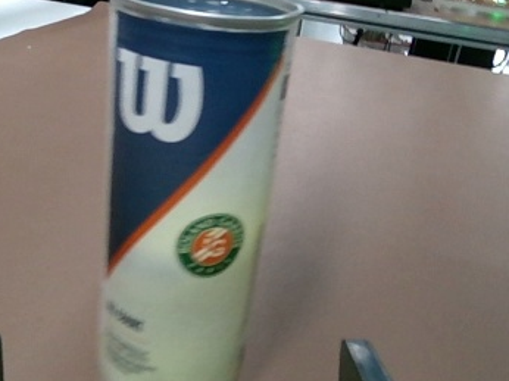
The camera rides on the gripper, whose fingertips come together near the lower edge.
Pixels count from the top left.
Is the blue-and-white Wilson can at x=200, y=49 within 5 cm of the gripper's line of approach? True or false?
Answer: false
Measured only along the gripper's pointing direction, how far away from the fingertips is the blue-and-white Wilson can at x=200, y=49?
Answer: Approximately 4.2 cm.
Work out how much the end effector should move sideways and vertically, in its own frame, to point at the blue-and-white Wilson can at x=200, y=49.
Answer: Right by 0.8 cm, up by 9.6 cm.
